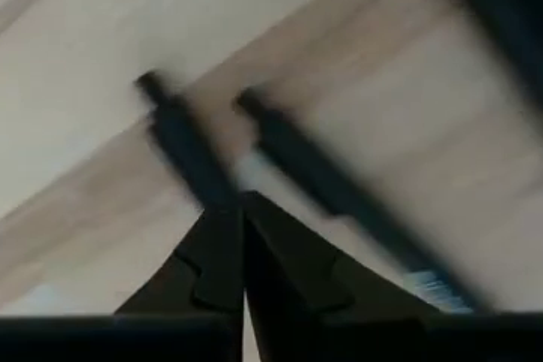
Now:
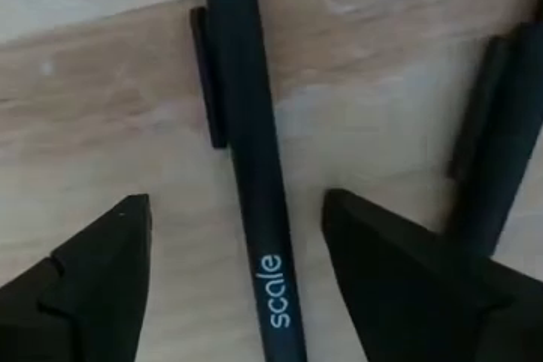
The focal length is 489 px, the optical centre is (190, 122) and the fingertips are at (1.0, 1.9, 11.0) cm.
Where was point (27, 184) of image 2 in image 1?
[93, 274]
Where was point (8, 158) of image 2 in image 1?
[77, 261]
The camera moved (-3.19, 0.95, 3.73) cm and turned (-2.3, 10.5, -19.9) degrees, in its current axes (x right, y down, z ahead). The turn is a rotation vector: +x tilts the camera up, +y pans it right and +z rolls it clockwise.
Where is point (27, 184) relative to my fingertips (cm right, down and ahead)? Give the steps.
Match in image 1: (93, 274)
Lens distortion: small
Without the rotation = (93, 274) rotated by (2.3, -10.5, 19.9) degrees = (-48, 202)
Disparity in x = -48 - 27 = -75 px
Pixels from centre = -48 - 190 = -238 px
Depth = (focal length × move right - pixels from centre × move ahead) / disparity = (489 × (-3.19) - (-238) × 3.73) / (-75) = (-1559.91 - (-887.74)) / (-75) = -672.17 / (-75) = 9.0 cm
Right of the camera = (x - centre x) × depth / focal length = (27 - 190) × 9.0 / 489 = -3.0 cm
Down from the camera = (y - centre y) × depth / focal length = (184 - 122) × 9.0 / 489 = 1.1 cm
From the fingertips = (right, down, depth) - fingertips = (-3.0, 1.1, 9.0) - (1.0, 1.9, 11.0) = (-4.0, -0.8, -2.0) cm
Between the fingers? maybe
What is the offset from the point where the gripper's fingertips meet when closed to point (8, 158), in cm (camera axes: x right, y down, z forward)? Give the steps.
Match in image 1: (77, 261)
Lens distortion: small
Without the rotation = (77, 261) rotated by (2.3, -10.5, 19.9) degrees = (-60, 184)
Disparity in x = -60 - 8 = -68 px
Pixels from centre = -60 - 190 = -250 px
Depth = (focal length × move right - pixels from centre × move ahead) / disparity = (489 × (-3.19) - (-250) × 3.73) / (-68) = (-1559.91 - (-932.5)) / (-68) = -627.41 / (-68) = 9.2 cm
Right of the camera = (x - centre x) × depth / focal length = (8 - 190) × 9.2 / 489 = -3.4 cm
Down from the camera = (y - centre y) × depth / focal length = (158 - 122) × 9.2 / 489 = 0.7 cm
From the fingertips = (right, down, depth) - fingertips = (-3.4, 0.7, 9.2) - (1.0, 1.9, 11.0) = (-4.4, -1.2, -1.8) cm
Between the fingers? maybe
